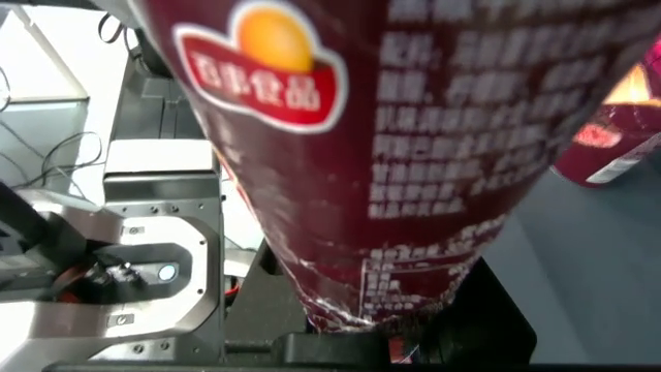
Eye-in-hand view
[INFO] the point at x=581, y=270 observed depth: 0.260 m.
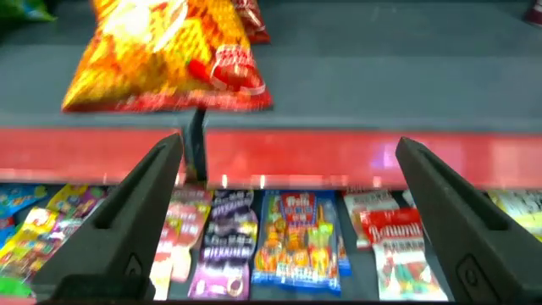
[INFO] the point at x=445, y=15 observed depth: 0.331 m.
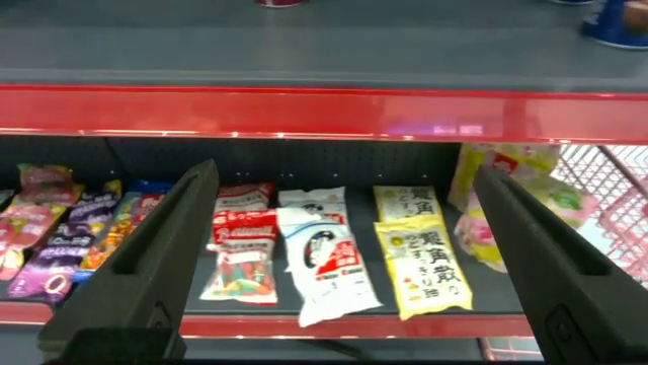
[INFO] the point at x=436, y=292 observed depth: 0.481 m.
